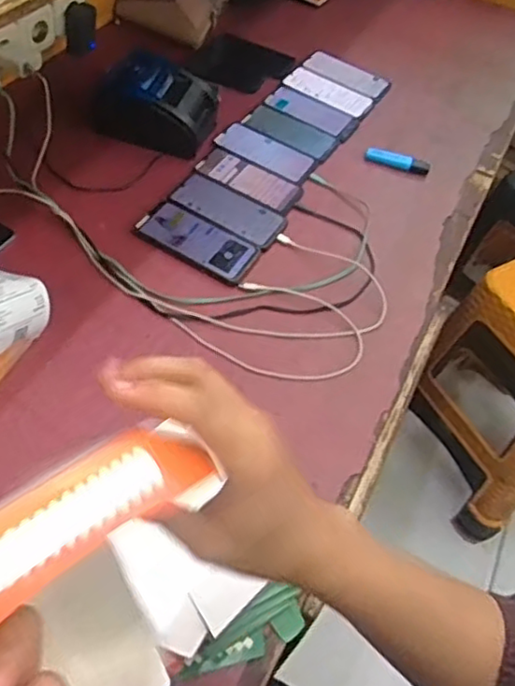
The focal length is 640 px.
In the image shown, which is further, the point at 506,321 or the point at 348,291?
the point at 506,321

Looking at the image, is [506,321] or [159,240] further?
[506,321]

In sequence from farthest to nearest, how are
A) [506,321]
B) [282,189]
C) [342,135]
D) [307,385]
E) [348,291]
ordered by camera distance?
[506,321]
[342,135]
[282,189]
[348,291]
[307,385]

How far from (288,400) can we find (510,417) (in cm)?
109.4

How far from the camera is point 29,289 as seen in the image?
2.312 feet

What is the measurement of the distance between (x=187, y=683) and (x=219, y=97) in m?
0.85

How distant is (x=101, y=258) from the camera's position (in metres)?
0.86

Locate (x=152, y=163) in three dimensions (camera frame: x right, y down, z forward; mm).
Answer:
(-165, -284, 974)

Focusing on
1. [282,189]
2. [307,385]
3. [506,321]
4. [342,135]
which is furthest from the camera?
[506,321]

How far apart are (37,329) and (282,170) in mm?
489

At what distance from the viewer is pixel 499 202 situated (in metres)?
1.59

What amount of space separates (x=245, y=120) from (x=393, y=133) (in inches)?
10.35

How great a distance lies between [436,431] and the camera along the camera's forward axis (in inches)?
62.91

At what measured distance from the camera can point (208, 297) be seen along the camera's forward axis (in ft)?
2.78

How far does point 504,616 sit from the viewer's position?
402mm

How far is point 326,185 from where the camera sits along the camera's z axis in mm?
1024

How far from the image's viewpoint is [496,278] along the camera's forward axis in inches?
50.78

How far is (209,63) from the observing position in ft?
3.79

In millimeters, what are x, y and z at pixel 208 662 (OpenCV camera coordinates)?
(-47, 278, 642)

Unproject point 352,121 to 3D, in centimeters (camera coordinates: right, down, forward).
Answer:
(17.1, -39.7, 111.9)

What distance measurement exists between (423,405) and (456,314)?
0.29 metres

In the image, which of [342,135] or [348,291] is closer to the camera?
[348,291]

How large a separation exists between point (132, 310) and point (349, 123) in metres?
0.56
